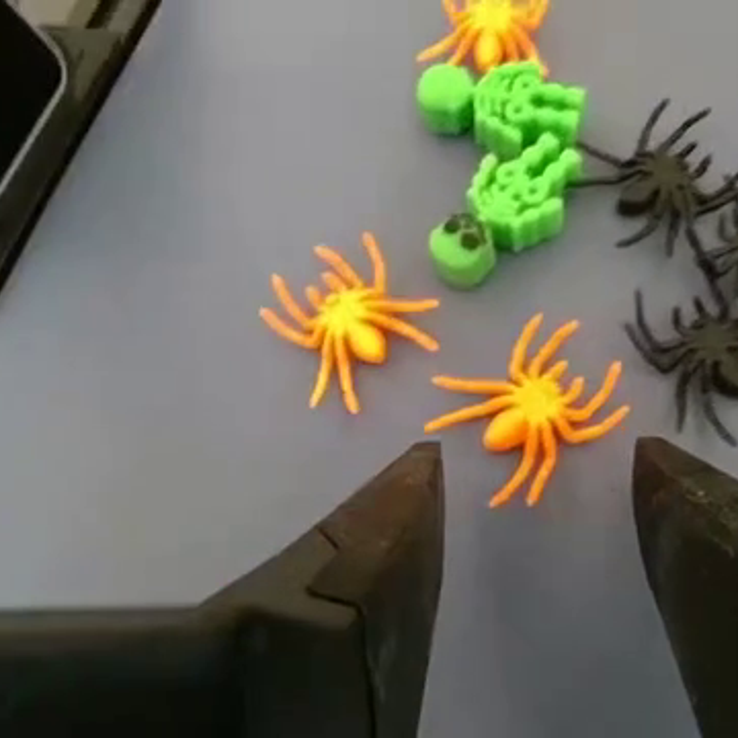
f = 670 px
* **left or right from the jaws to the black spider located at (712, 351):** right
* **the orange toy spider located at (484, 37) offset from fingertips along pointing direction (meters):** 0.066
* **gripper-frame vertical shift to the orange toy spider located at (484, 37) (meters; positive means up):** 0.072
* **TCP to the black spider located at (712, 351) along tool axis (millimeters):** 16
